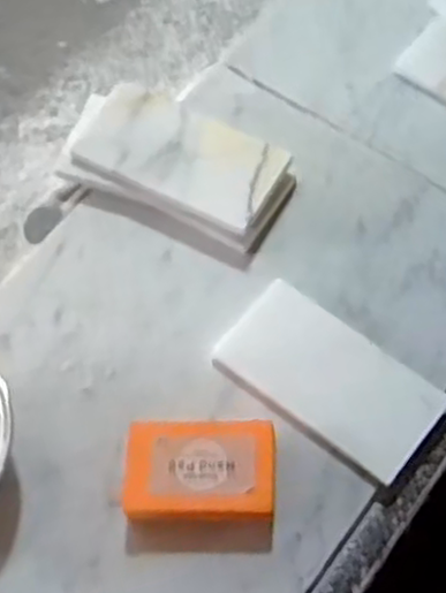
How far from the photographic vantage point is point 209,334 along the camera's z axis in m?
0.588

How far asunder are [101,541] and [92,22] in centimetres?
44.6

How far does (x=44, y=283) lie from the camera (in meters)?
0.616

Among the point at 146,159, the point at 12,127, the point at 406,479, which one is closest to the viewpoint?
the point at 406,479

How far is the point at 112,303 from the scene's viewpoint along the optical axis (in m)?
0.604

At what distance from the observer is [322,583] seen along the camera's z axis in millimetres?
511

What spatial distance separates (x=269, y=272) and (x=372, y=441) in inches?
5.76

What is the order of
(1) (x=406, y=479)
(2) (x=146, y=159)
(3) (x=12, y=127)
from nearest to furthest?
1. (1) (x=406, y=479)
2. (2) (x=146, y=159)
3. (3) (x=12, y=127)

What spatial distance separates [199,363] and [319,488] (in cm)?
12.2

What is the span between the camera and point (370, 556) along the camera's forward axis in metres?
0.526

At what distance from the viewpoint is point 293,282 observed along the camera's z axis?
602 mm

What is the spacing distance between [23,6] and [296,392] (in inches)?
17.09

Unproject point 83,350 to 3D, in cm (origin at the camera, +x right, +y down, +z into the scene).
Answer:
(-9.6, 3.8, 58.3)

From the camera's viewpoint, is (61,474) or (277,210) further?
(277,210)

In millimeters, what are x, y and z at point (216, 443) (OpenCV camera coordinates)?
(-4, 93, 519)

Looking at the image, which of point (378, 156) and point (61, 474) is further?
point (378, 156)

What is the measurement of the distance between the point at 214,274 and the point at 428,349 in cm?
16.2

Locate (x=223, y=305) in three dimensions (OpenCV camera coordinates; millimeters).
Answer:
(0, 7, 597)

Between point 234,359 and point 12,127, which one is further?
point 12,127

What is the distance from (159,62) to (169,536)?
39.8 centimetres

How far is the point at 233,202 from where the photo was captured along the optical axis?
604mm

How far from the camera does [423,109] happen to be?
668mm

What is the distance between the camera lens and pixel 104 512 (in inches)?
20.99
